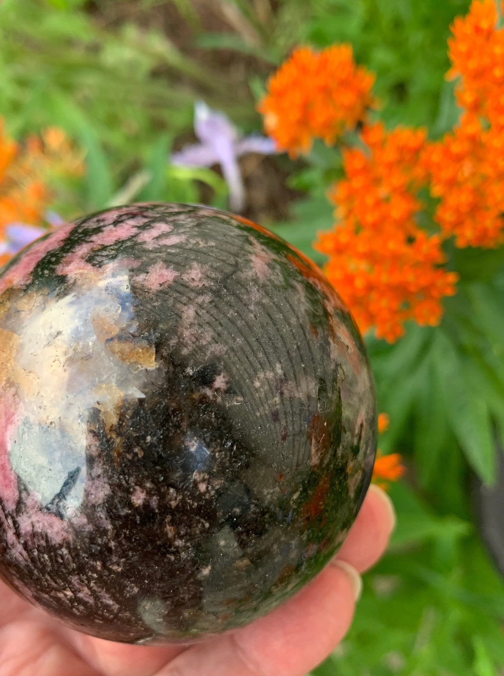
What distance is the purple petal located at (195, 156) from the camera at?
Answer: The purple petal located at (195, 156) appears at a camera distance of 29.8 cm.
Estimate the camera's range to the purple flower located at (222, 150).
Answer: The z-distance from the camera to the purple flower located at (222, 150) is 29.8 cm.
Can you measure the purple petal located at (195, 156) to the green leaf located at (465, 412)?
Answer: As the crow flies, the purple petal located at (195, 156) to the green leaf located at (465, 412) is 14.3 cm.
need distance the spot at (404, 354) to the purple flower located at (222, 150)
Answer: The distance of the spot at (404, 354) from the purple flower located at (222, 150) is about 11.3 cm.
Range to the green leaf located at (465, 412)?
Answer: The distance from the camera to the green leaf located at (465, 412) is 22.0 cm.
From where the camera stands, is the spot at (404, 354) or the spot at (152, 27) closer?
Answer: In the comparison between the spot at (404, 354) and the spot at (152, 27), the closer to the camera is the spot at (404, 354).
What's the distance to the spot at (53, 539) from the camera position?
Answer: The z-distance from the camera to the spot at (53, 539) is 14.4 cm.
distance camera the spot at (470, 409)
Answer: The camera is separated from the spot at (470, 409) by 21.9 cm.
